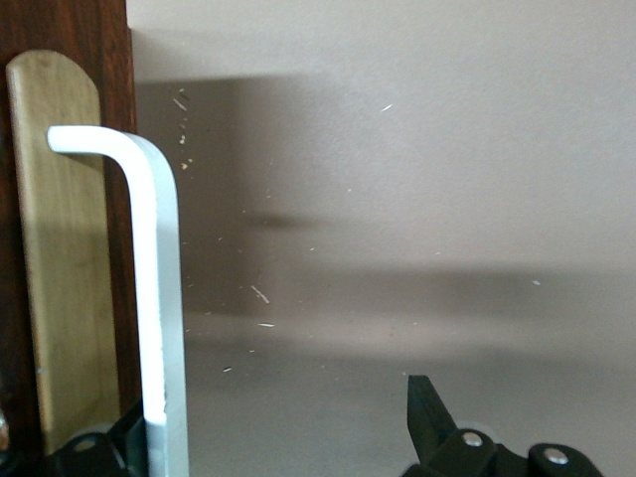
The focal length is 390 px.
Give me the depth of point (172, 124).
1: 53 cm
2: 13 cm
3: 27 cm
3: 27 cm
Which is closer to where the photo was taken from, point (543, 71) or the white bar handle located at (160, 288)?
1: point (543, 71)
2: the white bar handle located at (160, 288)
2: the white bar handle located at (160, 288)
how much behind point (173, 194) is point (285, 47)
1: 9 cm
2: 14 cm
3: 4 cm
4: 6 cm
2: 14 cm
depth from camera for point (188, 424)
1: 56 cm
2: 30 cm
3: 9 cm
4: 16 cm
2: 30 cm
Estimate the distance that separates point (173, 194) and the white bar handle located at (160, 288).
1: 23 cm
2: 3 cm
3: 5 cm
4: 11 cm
2: 3 cm
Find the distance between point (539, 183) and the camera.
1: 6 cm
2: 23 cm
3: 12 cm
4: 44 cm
2: 23 cm
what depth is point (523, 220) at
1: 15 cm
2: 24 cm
2: 24 cm
